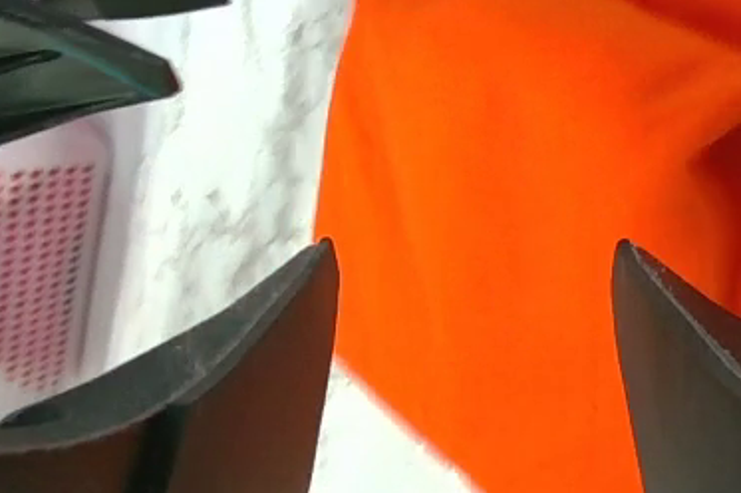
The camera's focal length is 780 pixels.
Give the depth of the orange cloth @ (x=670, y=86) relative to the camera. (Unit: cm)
About 20.8 cm.
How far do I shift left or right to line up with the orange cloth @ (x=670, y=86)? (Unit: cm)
5.2 cm right.
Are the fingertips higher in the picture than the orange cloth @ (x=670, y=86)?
No.
